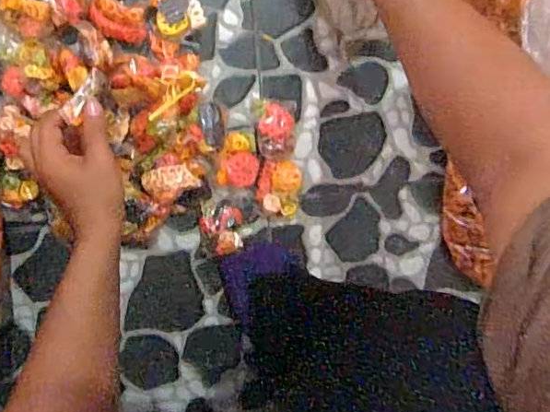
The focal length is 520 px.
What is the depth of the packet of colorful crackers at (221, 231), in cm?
64.7
